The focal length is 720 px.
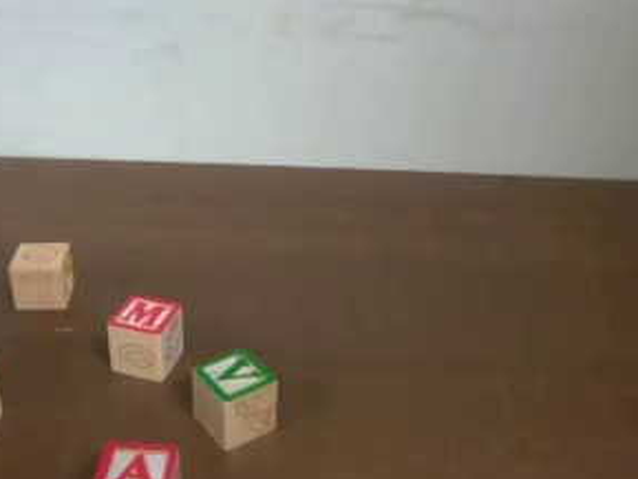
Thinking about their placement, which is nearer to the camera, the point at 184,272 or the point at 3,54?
the point at 184,272

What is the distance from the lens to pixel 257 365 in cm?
34.0

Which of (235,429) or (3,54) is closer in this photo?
(235,429)

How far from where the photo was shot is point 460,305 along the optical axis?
45.9 centimetres

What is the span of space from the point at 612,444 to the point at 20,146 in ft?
1.689

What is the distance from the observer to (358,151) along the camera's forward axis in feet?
2.073

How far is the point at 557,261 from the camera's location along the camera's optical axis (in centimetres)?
51.8

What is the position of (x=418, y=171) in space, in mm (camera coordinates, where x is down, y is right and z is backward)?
(-60, 86, -644)

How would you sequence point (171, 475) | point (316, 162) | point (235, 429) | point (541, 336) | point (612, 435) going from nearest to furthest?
point (171, 475), point (235, 429), point (612, 435), point (541, 336), point (316, 162)

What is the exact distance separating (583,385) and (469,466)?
3.86 inches

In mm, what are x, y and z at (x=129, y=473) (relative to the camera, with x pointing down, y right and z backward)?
(92, -75, -275)

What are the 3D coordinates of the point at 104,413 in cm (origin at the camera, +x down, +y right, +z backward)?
(8.7, -10.6, -34.6)

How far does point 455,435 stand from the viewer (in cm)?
35.5

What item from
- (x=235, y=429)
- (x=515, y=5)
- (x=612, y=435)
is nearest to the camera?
(x=235, y=429)

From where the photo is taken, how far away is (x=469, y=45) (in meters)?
0.588

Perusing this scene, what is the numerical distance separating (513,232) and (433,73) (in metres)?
0.149

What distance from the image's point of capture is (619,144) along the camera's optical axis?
2.093 feet

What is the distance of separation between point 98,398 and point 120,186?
0.261 meters

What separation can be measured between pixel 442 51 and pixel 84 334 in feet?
1.192

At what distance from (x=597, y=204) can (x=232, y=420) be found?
0.401m

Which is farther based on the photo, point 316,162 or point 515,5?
point 316,162

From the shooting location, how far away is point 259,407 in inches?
13.13

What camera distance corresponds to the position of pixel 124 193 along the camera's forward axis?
0.571m
